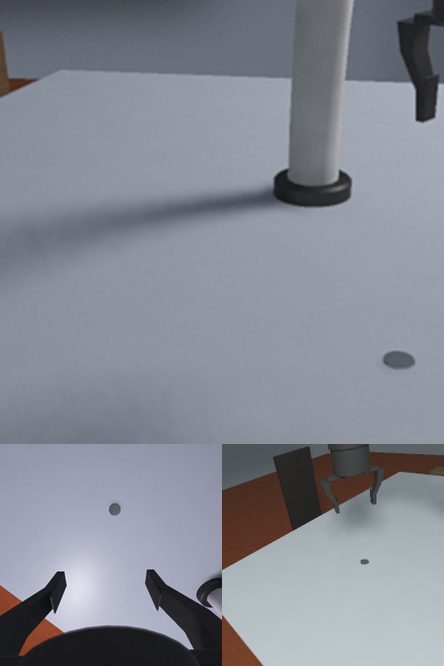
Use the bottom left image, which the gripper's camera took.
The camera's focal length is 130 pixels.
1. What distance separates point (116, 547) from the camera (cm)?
about 29.4cm
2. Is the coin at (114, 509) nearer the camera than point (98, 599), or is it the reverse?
the coin at (114, 509)
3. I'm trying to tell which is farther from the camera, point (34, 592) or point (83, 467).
point (34, 592)
